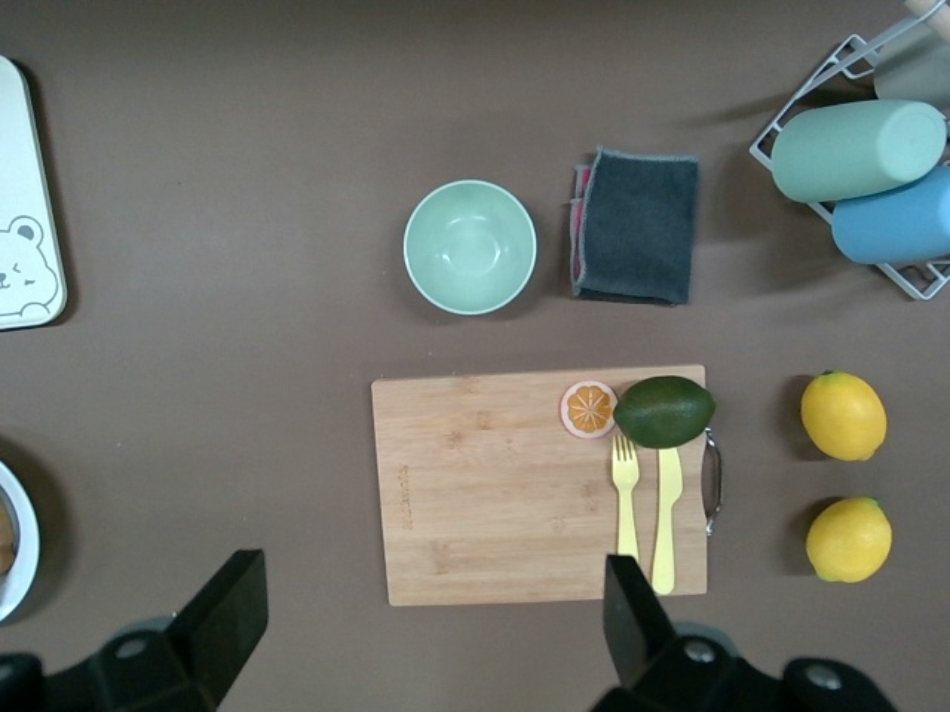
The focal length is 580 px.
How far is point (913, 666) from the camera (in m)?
0.598
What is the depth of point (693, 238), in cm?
56.2
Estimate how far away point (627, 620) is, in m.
0.125
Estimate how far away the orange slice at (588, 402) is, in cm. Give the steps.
Physical size ≈ 5.6 cm
Endpoints: (588, 381), (588, 438)
Size in the image = 438 − 381 = 57 px
Depth = focal length × physical size / size in the image = 580 × 5.6 / 57 = 57.0 cm
